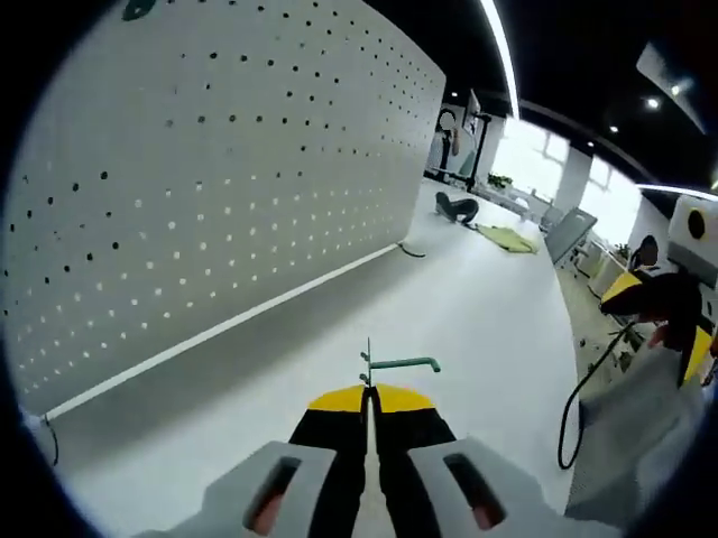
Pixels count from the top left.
The point at x=473, y=257 and the white table at pixel x=471, y=303: which is further from the camera? Answer: The point at x=473, y=257.
Could you estimate how far the point at x=509, y=225 is from the camera? In inches, please. Answer: 39.4 inches.
Determine whether the white pegboard mounting plate at pixel x=212, y=191 or the point at x=330, y=373 is closer to the camera. Answer: The white pegboard mounting plate at pixel x=212, y=191.
Distance to the yellow-green cloth at pixel x=508, y=238 exceeds distance to the point at x=240, y=294 by how much? In inches, please. Answer: 20.3 inches.
